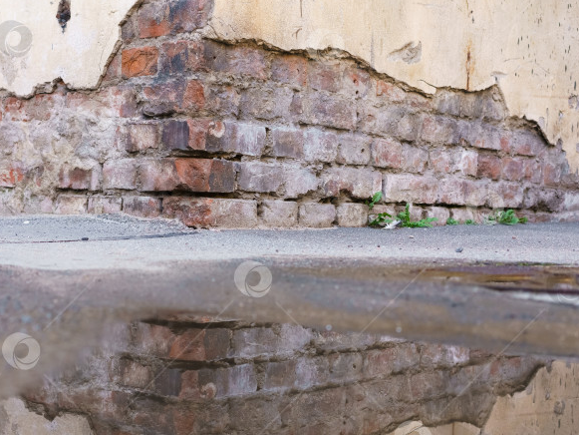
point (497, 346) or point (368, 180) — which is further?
point (368, 180)

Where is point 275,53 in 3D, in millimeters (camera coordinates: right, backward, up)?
(-52, -2918, 610)

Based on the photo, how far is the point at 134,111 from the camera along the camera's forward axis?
9.44 feet

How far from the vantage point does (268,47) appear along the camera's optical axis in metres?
2.88

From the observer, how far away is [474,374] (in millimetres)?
1037

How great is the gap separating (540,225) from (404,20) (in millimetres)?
1181

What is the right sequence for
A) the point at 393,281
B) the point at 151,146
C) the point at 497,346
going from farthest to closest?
1. the point at 151,146
2. the point at 393,281
3. the point at 497,346

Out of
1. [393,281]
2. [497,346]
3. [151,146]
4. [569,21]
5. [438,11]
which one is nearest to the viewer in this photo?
[497,346]

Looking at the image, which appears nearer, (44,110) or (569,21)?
(44,110)

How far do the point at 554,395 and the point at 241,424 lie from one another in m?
0.39

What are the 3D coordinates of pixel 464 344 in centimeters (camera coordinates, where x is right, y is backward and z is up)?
(26, -117, -19)

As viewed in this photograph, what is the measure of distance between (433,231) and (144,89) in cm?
123

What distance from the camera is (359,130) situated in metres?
3.20

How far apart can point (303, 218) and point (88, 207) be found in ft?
2.72

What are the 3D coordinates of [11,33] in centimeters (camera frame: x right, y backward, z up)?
(-120, -342, 80)

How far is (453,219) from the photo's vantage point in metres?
3.58

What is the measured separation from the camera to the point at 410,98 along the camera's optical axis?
3.38 m

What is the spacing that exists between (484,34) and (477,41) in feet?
0.21

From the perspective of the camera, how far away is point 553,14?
4.00 metres

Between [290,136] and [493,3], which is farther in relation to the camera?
[493,3]

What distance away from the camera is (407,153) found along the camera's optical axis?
3384 millimetres

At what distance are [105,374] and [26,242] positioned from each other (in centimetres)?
147

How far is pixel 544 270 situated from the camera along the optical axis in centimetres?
189
